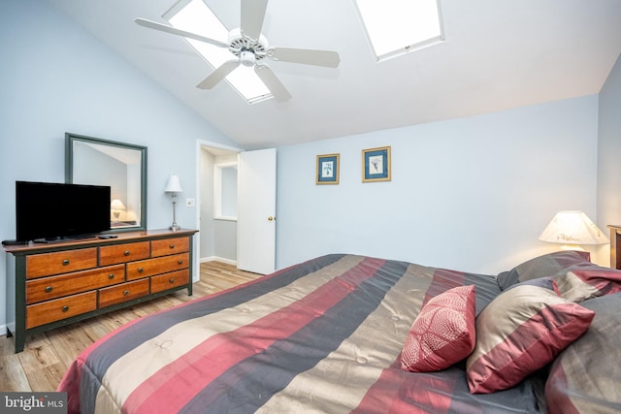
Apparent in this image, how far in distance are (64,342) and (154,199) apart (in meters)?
1.65

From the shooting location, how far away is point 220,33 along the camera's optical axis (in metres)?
2.41

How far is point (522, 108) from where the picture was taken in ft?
7.54

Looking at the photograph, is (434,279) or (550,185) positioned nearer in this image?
(434,279)

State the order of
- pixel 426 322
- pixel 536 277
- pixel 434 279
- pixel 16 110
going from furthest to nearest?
pixel 16 110 → pixel 434 279 → pixel 536 277 → pixel 426 322

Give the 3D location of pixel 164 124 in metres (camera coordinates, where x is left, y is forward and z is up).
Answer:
(1.92, 3.20, 1.08)

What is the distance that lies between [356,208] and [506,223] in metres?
1.56

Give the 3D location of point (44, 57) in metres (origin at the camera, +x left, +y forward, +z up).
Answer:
(2.52, 2.31, 1.41)

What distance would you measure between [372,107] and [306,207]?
1659 millimetres

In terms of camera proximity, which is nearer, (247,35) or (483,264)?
(247,35)

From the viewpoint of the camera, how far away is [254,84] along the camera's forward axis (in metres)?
2.92

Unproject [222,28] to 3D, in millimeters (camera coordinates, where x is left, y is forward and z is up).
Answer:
(853, 2369, 1734)

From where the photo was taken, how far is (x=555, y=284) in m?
1.02

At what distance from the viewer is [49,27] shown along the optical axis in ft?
7.70

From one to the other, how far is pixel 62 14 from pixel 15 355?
3.11 metres

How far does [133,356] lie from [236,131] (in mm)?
3400

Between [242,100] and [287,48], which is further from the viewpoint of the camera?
[242,100]

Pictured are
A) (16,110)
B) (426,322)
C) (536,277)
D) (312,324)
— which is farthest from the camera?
(16,110)

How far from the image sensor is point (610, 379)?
537mm

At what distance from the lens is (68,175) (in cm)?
243

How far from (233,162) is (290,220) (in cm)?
177

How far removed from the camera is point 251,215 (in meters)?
4.05

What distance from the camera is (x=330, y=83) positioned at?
253 cm
